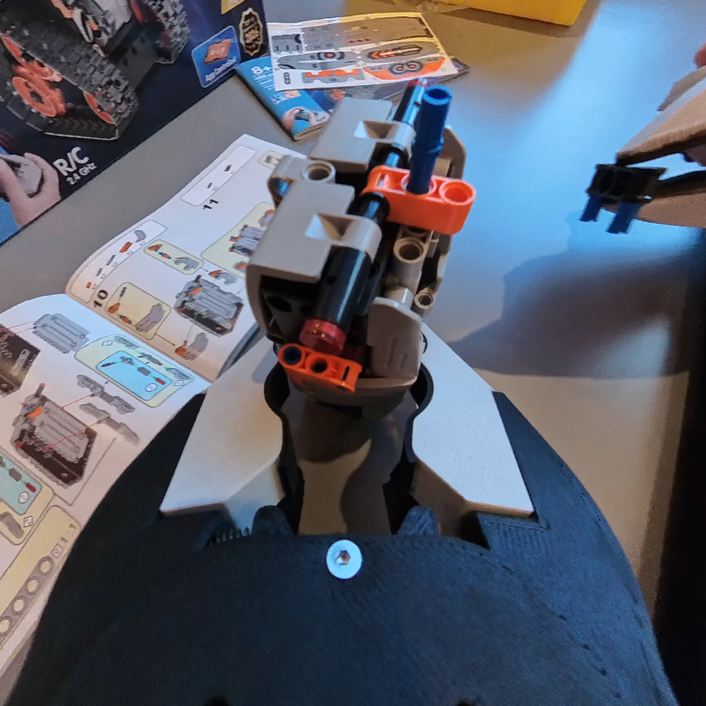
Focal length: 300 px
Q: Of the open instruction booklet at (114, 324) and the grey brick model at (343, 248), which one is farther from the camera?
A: The open instruction booklet
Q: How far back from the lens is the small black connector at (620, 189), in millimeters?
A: About 82 mm
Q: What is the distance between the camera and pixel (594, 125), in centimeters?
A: About 24.6 cm
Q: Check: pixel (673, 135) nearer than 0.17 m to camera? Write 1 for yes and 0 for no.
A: 1
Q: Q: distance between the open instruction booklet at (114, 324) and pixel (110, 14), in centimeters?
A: About 20.6 cm
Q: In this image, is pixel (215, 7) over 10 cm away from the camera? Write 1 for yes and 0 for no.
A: 1
